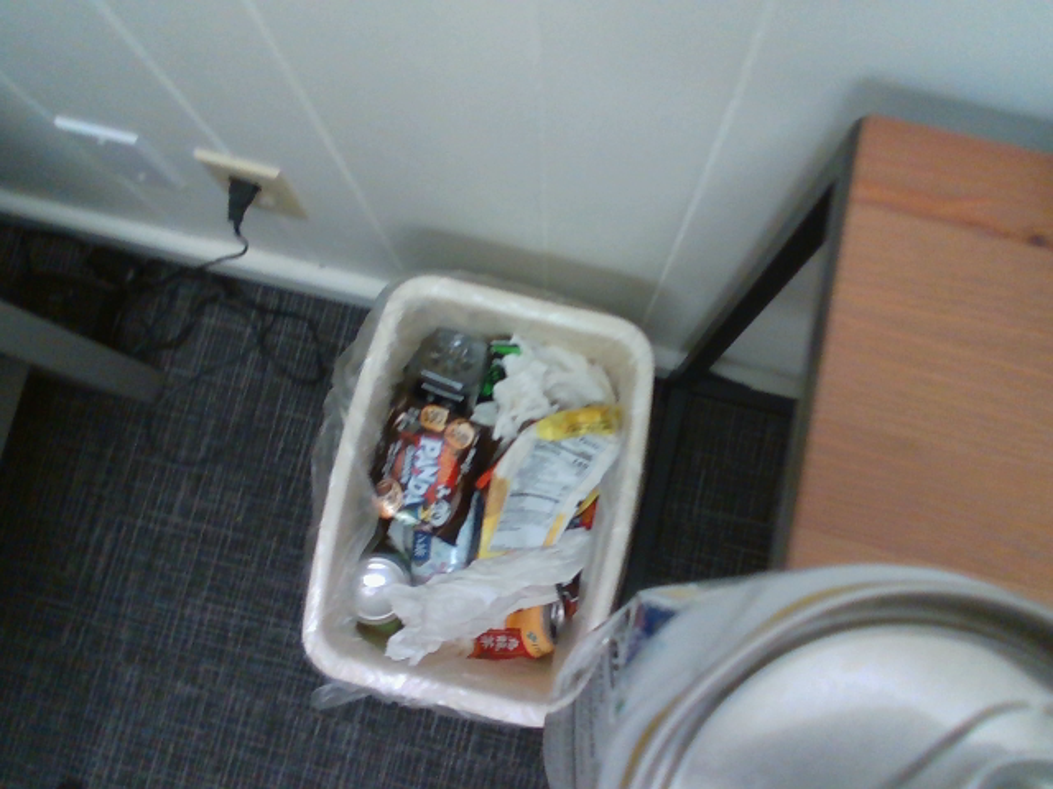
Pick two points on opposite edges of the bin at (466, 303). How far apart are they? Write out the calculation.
Real span ≈ 37.5 cm
Edges: (433, 705), (529, 297)
Apparent span = √((529 − 433)² + (705 − 297)²) = 419 px
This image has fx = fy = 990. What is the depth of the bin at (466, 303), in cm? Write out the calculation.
Depth = focal length × real span ÷ apparent span = 990 × 37.5 ÷ 419 = 88.6 cm
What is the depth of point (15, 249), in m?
1.284
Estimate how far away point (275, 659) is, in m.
1.212
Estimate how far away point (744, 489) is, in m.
1.238
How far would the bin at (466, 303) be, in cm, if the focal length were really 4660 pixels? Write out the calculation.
Depth = focal length × real span ÷ apparent span = 4660 × 37.5 ÷ 419 = 417.1 cm
